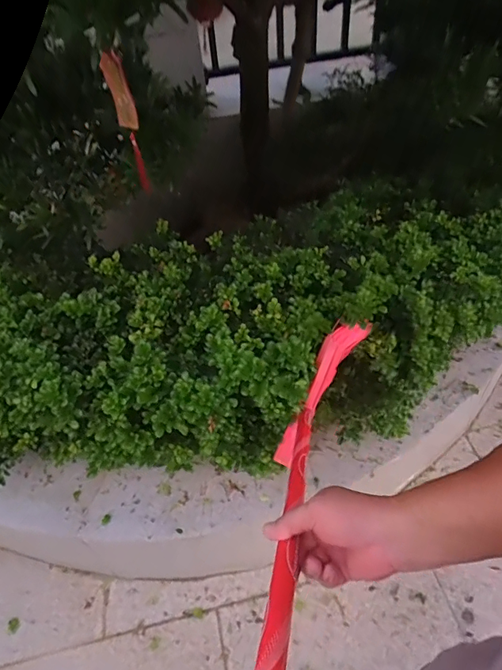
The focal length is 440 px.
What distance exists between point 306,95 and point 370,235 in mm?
1009

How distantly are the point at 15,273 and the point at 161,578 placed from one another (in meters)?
0.908

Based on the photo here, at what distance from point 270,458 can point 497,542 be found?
54.8 centimetres

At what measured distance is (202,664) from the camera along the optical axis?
1101 millimetres

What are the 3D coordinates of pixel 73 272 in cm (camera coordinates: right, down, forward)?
(-41.7, -14.8, 103.5)

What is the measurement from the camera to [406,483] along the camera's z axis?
1.340m

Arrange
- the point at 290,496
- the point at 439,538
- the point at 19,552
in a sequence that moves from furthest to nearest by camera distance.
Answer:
the point at 19,552 > the point at 290,496 > the point at 439,538

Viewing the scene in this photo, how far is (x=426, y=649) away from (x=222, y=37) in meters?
2.015

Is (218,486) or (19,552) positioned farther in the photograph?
(19,552)

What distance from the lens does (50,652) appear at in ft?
3.707

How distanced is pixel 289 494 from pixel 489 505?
26.2cm

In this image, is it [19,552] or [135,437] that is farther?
[19,552]

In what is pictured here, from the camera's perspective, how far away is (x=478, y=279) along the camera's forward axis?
2.614 feet

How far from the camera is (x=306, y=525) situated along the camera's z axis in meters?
0.420

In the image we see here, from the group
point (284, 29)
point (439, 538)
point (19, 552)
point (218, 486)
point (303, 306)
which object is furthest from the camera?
point (284, 29)

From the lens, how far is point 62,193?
0.920 meters

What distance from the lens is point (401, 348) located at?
897 mm

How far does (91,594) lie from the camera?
121.2cm

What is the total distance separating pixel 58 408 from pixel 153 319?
239mm

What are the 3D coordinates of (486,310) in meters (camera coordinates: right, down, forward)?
(0.465, -0.049, 0.869)

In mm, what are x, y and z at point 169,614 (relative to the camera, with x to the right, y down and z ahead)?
(-217, 745, 1176)

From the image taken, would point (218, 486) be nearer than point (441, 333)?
No

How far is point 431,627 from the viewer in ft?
3.653
